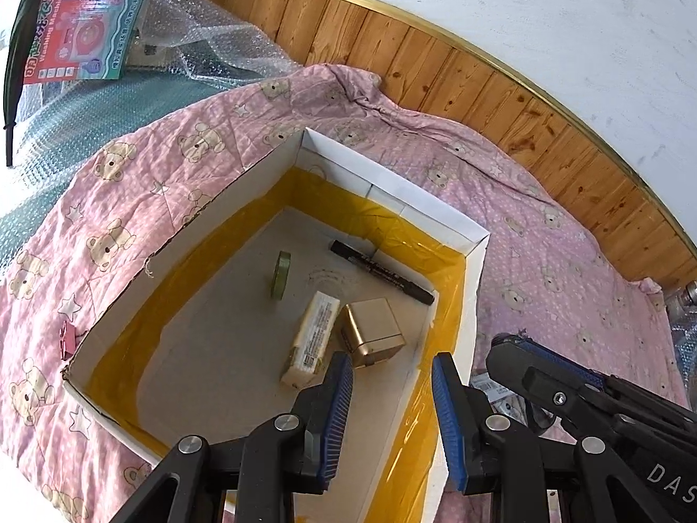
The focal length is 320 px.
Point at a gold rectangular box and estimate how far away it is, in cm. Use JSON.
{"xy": [368, 325], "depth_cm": 29.3}
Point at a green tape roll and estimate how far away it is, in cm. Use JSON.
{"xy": [283, 263], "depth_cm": 29.1}
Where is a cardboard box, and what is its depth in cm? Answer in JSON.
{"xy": [186, 353], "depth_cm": 24.8}
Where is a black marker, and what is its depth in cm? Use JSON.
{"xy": [339, 249], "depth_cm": 37.7}
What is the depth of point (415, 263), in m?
0.38
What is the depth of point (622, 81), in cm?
43.0
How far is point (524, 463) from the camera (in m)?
0.06
